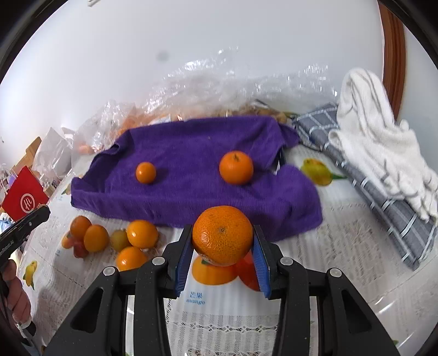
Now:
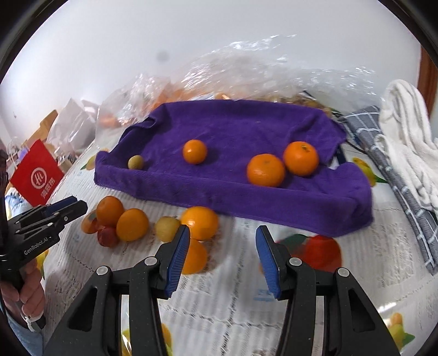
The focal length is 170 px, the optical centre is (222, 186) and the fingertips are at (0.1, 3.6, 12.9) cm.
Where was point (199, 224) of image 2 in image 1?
[140, 235]
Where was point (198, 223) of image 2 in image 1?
[139, 234]
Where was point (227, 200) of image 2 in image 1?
[165, 213]
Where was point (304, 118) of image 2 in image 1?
[252, 127]
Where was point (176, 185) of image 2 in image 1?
[125, 203]
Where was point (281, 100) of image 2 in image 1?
[232, 113]
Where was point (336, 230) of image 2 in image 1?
[271, 235]
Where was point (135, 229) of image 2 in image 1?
[97, 242]
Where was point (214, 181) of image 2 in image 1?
[155, 198]
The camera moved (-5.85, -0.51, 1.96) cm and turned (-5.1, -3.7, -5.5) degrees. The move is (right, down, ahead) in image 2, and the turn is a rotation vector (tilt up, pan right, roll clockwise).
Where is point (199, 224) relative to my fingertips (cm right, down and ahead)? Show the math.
Match in image 1: (140, 235)
Lens distortion: too large to triangulate
Depth ≈ 14.1 cm
Right of the camera = (x - centre x) * depth / focal length = (199 - 222) * 14.1 / 170 = -1.9 cm
Down from the camera = (y - centre y) * depth / focal length = (224 - 186) * 14.1 / 170 = 3.2 cm
From the fingertips = (right, down, depth) - fingertips = (-1.9, 3.2, 14.1) - (0.1, 3.6, 12.9) = (-2.0, -0.4, 1.2) cm
Is that point where the fingertips would close? maybe
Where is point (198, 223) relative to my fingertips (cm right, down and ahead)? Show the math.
Match in image 1: (139, 234)
Lens distortion: too large to triangulate
Depth ≈ 14.2 cm
Right of the camera = (x - centre x) * depth / focal length = (198 - 222) * 14.2 / 170 = -2.0 cm
Down from the camera = (y - centre y) * depth / focal length = (223 - 186) * 14.2 / 170 = 3.1 cm
From the fingertips = (right, down, depth) - fingertips = (-2.0, 3.1, 14.2) - (0.1, 3.6, 12.9) = (-2.1, -0.5, 1.3) cm
Is that point where the fingertips would close? maybe
